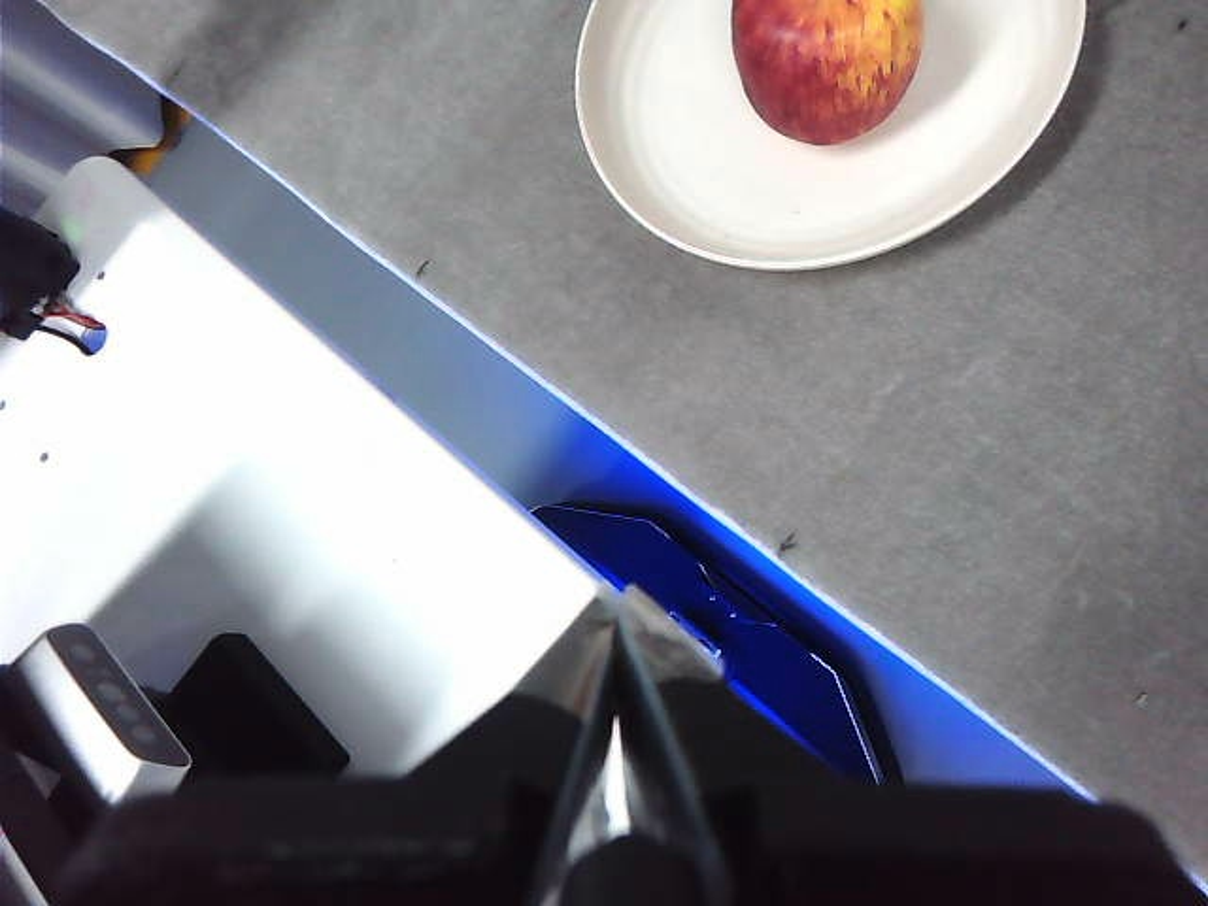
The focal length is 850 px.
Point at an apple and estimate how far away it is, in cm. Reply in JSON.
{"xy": [827, 67], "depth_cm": 30.1}
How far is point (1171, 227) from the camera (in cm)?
30.9
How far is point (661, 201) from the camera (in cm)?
36.9
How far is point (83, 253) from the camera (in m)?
0.487
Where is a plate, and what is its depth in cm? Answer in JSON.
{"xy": [737, 193], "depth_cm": 36.4}
